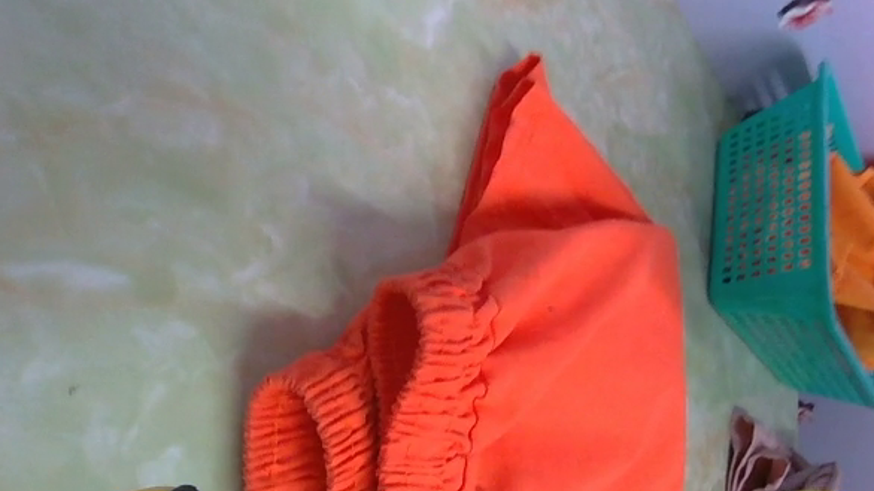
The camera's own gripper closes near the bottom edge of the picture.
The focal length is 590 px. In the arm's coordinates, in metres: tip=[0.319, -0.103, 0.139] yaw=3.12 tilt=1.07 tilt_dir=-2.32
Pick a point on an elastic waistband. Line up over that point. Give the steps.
Elastic waistband: at (401, 464)
Where the gripper would land: (162, 446)
Error right in the picture: about 0.059 m
Error up in the picture: about -0.006 m
Picture right, in the arm's axes = (cos(yaw), sin(yaw)) = (cos(3.12), sin(3.12)) = (-1.000, 0.022)
Picture up, in the arm's axes = (-sin(yaw), cos(yaw)) = (-0.022, -1.000)
Move = error right * picture right + error up * picture up = 0.059 * (-1.000, 0.022) + (-0.006) * (-0.022, -1.000) = (-0.059, 0.007) m
Goal = tip + move = (0.319, -0.103) + (-0.059, 0.007) = (0.260, -0.096) m
Length of the move = sqrt((-0.059)^2 + 0.007^2) = 0.059 m
Lined up before the move (within 0.02 m)? 0.059 >= 0.02, so no
